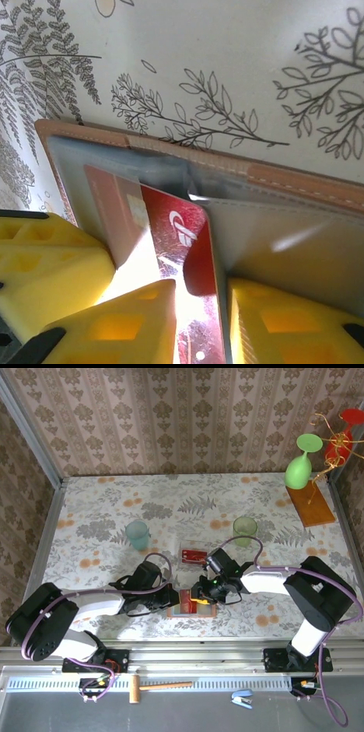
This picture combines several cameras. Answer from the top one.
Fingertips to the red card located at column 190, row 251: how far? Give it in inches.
0.6 in
